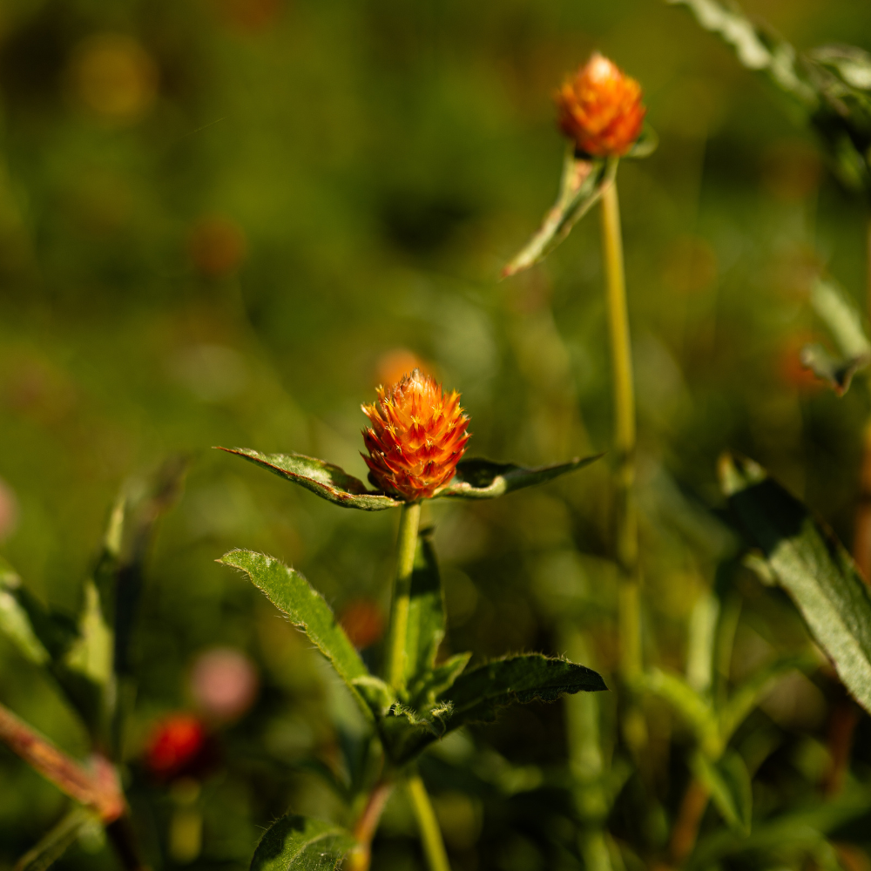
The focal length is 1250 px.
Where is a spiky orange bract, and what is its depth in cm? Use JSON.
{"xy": [415, 437], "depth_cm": 23.2}
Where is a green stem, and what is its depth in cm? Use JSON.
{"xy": [623, 441], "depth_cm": 28.8}
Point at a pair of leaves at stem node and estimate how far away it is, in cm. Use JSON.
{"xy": [428, 680], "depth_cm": 25.1}
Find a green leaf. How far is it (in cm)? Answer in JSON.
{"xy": [320, 478], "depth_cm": 23.5}
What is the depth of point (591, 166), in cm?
27.2
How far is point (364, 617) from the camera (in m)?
0.365
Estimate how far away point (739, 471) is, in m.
0.272
